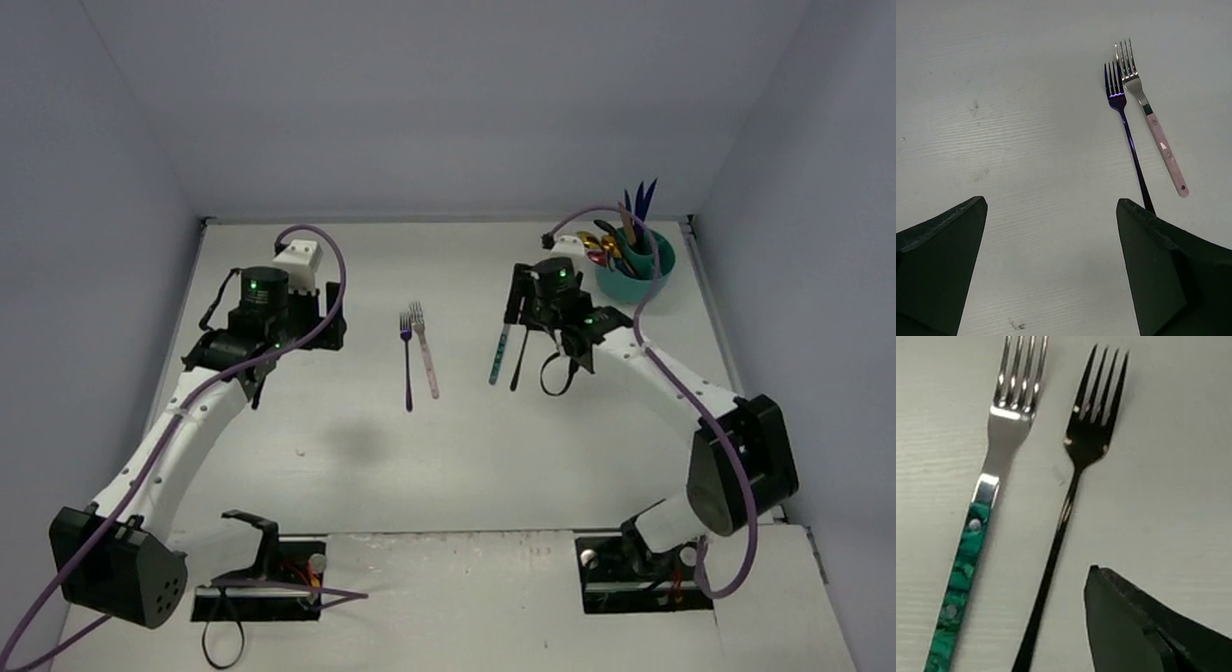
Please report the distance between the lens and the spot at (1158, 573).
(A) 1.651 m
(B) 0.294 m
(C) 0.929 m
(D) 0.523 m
B
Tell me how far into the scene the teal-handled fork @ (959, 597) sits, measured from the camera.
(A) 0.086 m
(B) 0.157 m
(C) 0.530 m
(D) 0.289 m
D
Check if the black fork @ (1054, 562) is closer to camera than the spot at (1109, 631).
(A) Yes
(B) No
B
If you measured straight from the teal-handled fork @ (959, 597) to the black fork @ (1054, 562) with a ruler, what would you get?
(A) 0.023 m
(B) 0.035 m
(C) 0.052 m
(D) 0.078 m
C
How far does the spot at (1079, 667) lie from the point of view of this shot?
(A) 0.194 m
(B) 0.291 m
B
